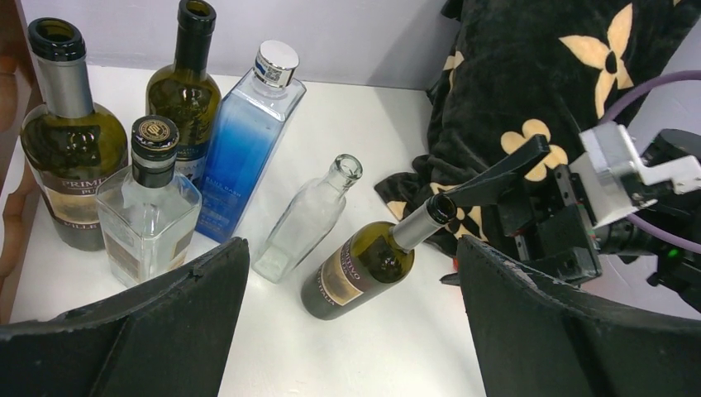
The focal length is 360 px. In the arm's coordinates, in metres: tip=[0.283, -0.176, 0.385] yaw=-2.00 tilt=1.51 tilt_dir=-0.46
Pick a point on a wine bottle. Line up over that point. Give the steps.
Wine bottle: pixel (371, 264)
Where the gripper would land: (212, 380)
Gap right in the picture ≈ 0.116 m
Gap up in the picture ≈ 0.094 m
Picture right, in the arm's axes = (cos(yaw), sin(yaw)) = (cos(-2.00), sin(-2.00)) = (-0.416, -0.909)
Picture up, in the arm's axes = (-sin(yaw), cos(yaw)) = (0.909, -0.416)
Move = gap right × picture right + gap up × picture up = 0.116 × (-0.416, -0.909) + 0.094 × (0.909, -0.416) = (0.037, -0.145) m
New position = tip + move = (0.283, -0.176) + (0.037, -0.145) = (0.320, -0.321) m
Length of the move = √(0.037² + (-0.145)²) = 0.150 m
Lined up already (within 0.02 m)? 0.150 ≥ 0.02, so no
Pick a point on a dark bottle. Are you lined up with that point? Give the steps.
Dark bottle: pixel (183, 95)
Where the gripper would land: (212, 380)
Gap right in the picture ≈ -0.106 m
Gap up in the picture ≈ 0.220 m
Picture right, in the arm's axes = (cos(yaw), sin(yaw)) = (cos(-2.00), sin(-2.00)) = (-0.416, -0.909)
Picture up, in the arm's axes = (-sin(yaw), cos(yaw)) = (0.909, -0.416)
Move = gap right × picture right + gap up × picture up = -0.106 × (-0.416, -0.909) + 0.220 × (0.909, -0.416) = (0.244, 0.005) m
New position = tip + move = (0.283, -0.176) + (0.244, 0.005) = (0.527, -0.171) m
Length of the move = √(0.244² + 0.005²) = 0.244 m
Lined up (within 0.02 m)? 0.244 ≥ 0.02, so no
